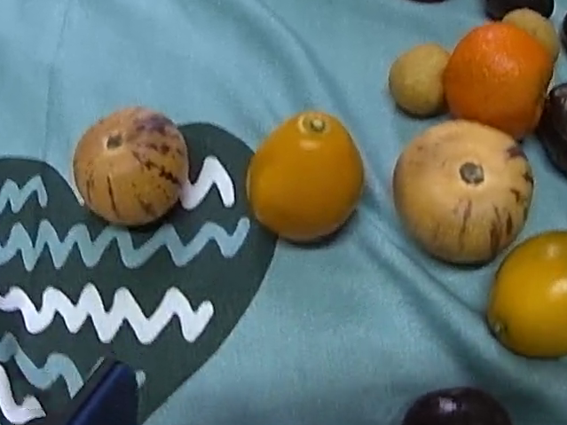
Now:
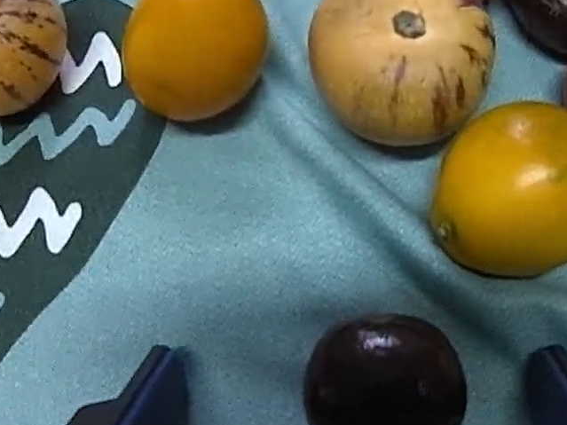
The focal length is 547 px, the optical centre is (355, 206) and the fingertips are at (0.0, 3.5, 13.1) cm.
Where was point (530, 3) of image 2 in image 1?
[558, 142]
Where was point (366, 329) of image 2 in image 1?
[444, 397]
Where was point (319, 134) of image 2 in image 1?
[402, 252]
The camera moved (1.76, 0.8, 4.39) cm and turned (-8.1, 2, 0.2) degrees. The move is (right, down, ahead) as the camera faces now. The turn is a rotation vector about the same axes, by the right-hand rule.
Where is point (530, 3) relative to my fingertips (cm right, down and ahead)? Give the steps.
Same point in image 1: (558, 142)
Lens distortion: too large to triangulate
Depth ≈ 14.4 cm
Right of the camera ≈ 5.0 cm
Down from the camera ≈ -5.8 cm
Offset = (right, down, depth) - fingertips = (5.0, -5.8, 14.4) - (0.0, 3.5, 13.1) = (5.0, -9.3, 1.3) cm
If I closed now, would that point be between the fingertips? no
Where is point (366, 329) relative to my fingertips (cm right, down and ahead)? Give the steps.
Same point in image 1: (444, 397)
Lens distortion: too large to triangulate
Depth ≈ 10.6 cm
Right of the camera = (x - centre x) * depth / focal length = (366 - 355) * 10.6 / 547 = 0.2 cm
Down from the camera = (y - centre y) * depth / focal length = (329 - 206) * 10.6 / 547 = 2.4 cm
Offset = (right, down, depth) - fingertips = (0.2, 2.4, 10.6) - (0.0, 3.5, 13.1) = (0.2, -1.1, -2.5) cm
If I closed now, would that point be between the fingertips? maybe
